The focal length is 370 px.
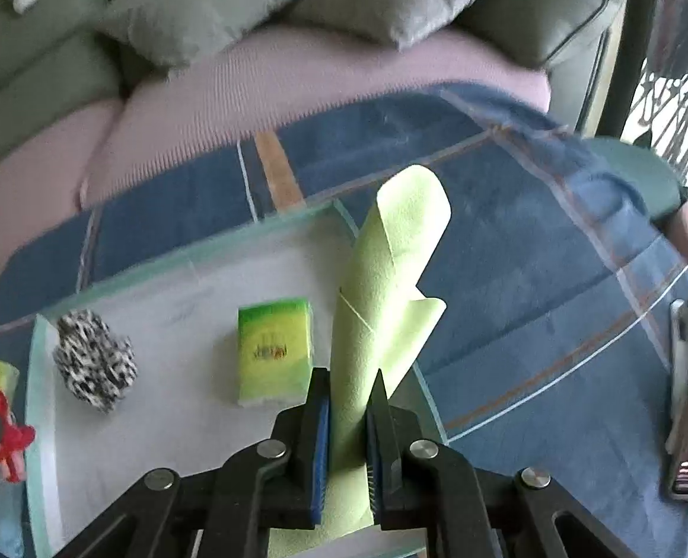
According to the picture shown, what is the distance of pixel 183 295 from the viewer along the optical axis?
0.273m

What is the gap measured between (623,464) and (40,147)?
1.065m

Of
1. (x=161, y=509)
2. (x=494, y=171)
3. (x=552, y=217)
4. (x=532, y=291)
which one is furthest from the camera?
(x=494, y=171)

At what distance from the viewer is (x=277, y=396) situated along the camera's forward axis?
0.647 ft

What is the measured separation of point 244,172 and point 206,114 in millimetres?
190

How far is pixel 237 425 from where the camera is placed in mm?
211

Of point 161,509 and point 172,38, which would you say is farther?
point 172,38

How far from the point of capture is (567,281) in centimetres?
22.5

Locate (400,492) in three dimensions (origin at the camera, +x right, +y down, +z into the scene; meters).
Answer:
(0.012, 0.045, 0.067)

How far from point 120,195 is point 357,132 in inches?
11.62

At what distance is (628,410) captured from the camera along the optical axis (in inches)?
6.74

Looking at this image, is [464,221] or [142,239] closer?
[464,221]

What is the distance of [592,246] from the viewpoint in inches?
9.27

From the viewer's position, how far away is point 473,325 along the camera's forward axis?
0.222 meters

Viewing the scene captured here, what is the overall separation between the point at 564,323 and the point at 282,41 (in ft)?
2.108

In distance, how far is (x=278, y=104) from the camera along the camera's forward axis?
44.7cm

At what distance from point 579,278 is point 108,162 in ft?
2.005

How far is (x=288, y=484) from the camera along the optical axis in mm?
70

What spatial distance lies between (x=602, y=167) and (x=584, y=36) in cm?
40.0

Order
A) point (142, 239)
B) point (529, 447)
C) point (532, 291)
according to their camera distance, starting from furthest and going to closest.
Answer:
point (142, 239)
point (532, 291)
point (529, 447)

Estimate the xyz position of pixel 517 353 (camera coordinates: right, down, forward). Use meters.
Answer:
(0.109, 0.047, 0.207)

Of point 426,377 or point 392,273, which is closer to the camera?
point 392,273

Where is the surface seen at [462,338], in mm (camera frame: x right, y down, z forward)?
(75, 37, 219)
